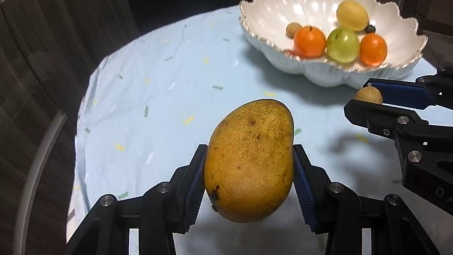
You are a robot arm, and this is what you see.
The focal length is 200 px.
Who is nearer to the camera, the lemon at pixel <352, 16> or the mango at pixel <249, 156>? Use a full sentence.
In the depth comparison of the lemon at pixel <352, 16> and the mango at pixel <249, 156>, the closer one is the mango.

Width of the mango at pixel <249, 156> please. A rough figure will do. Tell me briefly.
Measured across, the mango at pixel <249, 156> comes to 4 centimeters.

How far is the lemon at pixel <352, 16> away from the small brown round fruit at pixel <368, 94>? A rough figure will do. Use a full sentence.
The lemon at pixel <352, 16> and the small brown round fruit at pixel <368, 94> sit about 23 centimeters from each other.

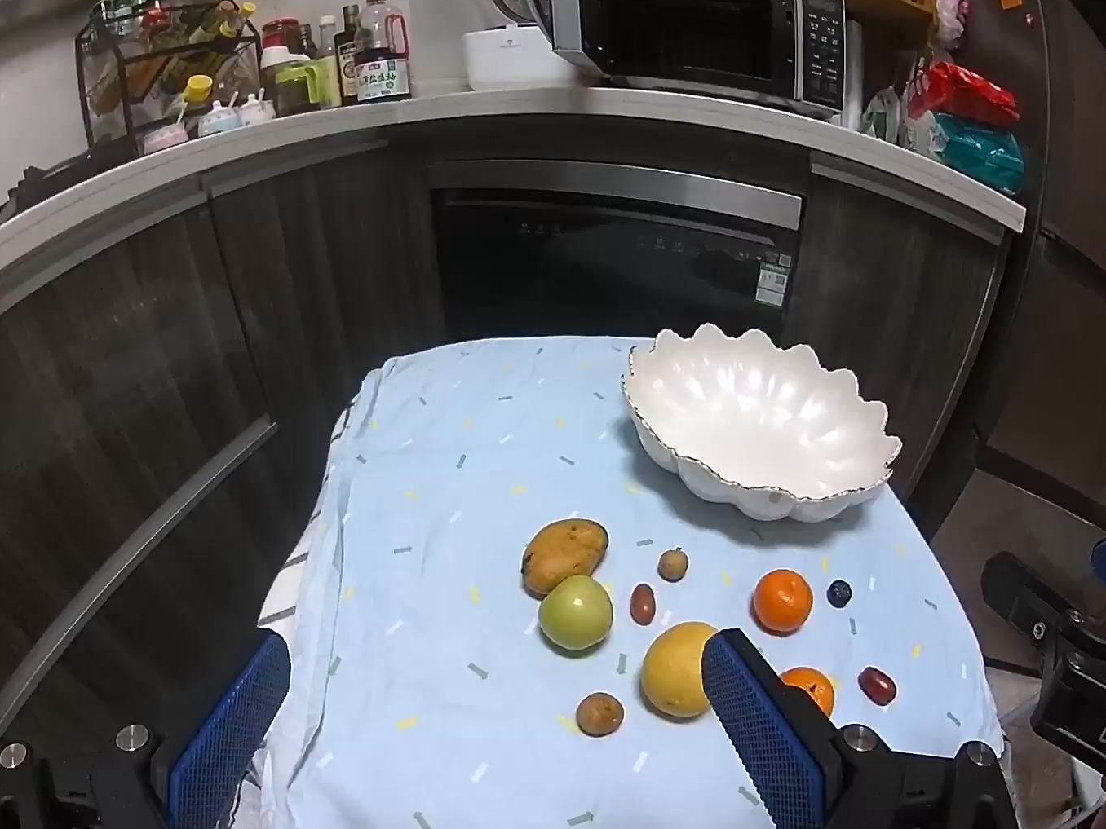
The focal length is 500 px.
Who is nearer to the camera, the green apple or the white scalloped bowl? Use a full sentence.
In the depth comparison of the green apple and the white scalloped bowl, the closer one is the green apple.

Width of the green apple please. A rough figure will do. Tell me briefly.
Measured across, the green apple comes to 5 centimeters.

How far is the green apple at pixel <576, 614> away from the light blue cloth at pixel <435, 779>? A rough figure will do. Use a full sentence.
The green apple at pixel <576, 614> and the light blue cloth at pixel <435, 779> sit about 13 centimeters from each other.

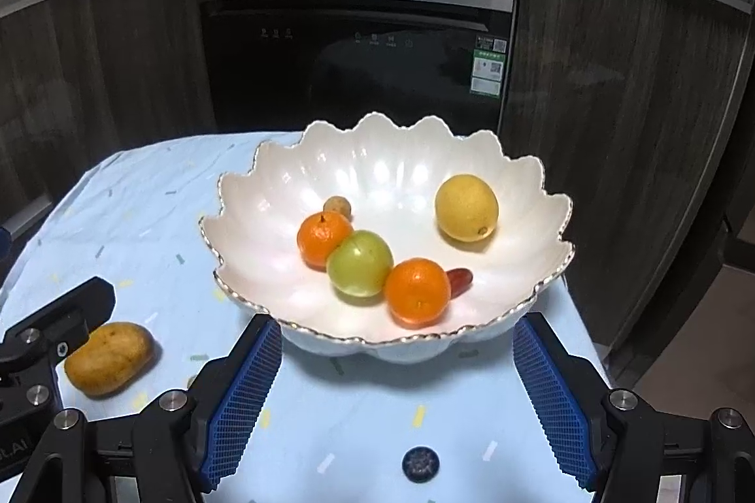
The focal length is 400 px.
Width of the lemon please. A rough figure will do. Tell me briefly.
Measured across, the lemon comes to 5 centimeters.

